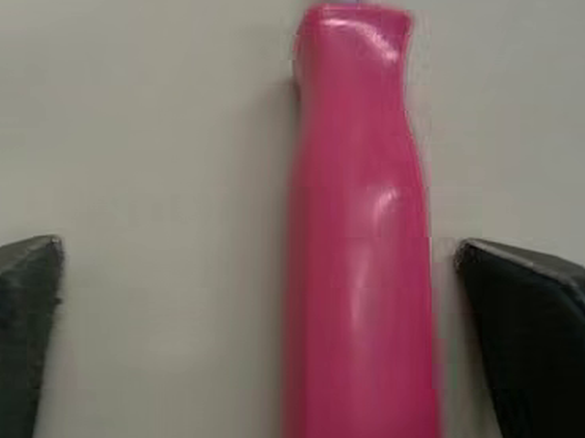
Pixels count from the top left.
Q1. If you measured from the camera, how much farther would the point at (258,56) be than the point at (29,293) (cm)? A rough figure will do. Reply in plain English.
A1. The range offset of the point at (258,56) beyond the point at (29,293) is 4 cm.

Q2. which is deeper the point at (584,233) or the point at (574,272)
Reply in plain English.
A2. Of the point at (584,233) and the point at (574,272), the one sitting further away is the point at (584,233).

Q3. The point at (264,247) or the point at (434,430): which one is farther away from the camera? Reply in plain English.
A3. Of the point at (264,247) and the point at (434,430), the more remote from the camera is the point at (264,247).

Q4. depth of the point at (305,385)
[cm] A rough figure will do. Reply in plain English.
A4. From where the picture was taken, the point at (305,385) is about 8 cm away.

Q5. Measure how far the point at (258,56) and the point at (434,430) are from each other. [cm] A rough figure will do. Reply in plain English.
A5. From the point at (258,56) to the point at (434,430) it is 8 cm.

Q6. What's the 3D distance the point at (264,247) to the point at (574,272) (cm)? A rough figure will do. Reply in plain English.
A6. The vector from the point at (264,247) to the point at (574,272) has a length of 5 cm.

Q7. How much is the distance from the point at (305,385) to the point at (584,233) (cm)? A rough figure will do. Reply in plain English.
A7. From the point at (305,385) to the point at (584,233) it is 6 cm.

